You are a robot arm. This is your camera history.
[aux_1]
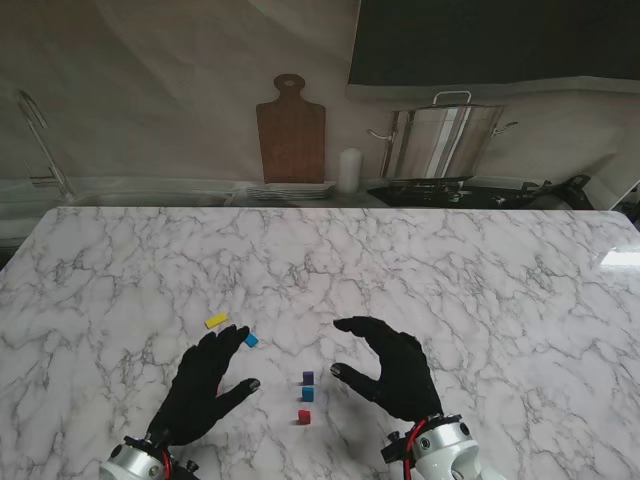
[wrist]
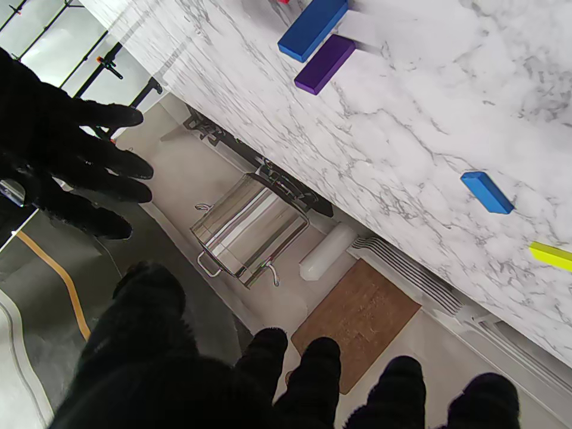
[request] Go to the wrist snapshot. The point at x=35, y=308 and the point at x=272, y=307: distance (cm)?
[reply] 72.4
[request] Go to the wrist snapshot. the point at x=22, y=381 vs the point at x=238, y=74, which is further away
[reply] point at x=22, y=381
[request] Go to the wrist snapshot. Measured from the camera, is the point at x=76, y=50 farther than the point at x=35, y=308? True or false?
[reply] true
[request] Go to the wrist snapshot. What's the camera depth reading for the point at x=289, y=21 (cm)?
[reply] 25.8
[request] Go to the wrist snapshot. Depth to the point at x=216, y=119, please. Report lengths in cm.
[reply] 88.5
